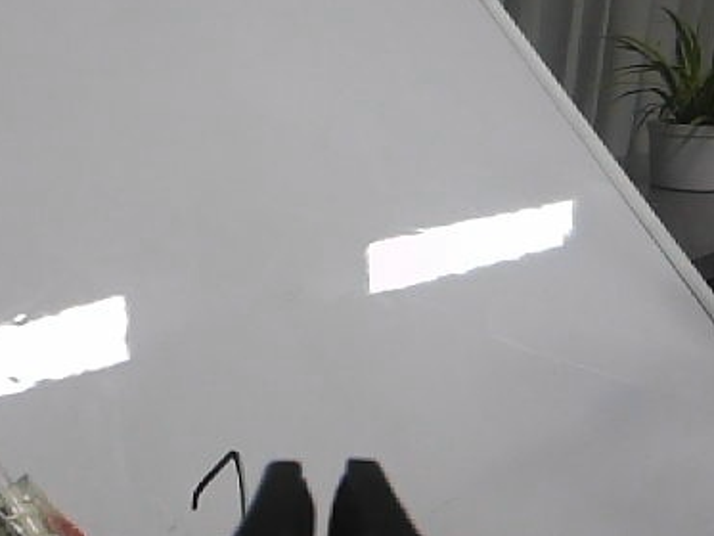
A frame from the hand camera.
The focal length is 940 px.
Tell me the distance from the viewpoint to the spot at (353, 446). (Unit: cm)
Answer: The spot at (353, 446) is at a depth of 41.0 cm.
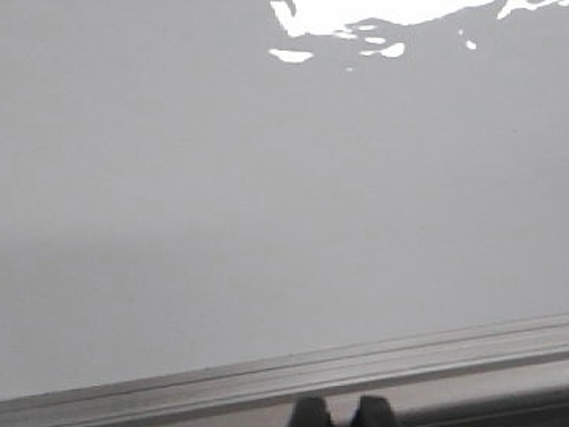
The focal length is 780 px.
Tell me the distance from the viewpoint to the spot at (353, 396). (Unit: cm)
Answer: The spot at (353, 396) is at a depth of 17.4 cm.
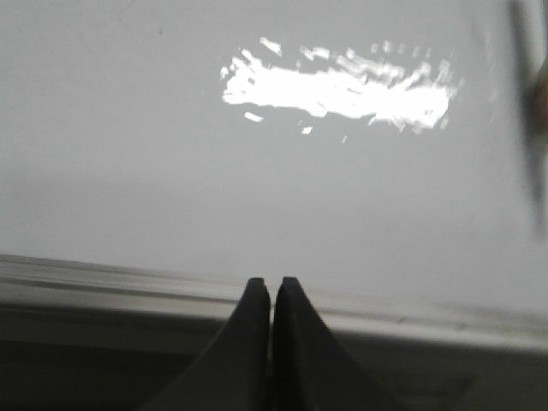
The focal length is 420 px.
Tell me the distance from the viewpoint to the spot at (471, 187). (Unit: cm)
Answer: The spot at (471, 187) is at a depth of 22.3 cm.
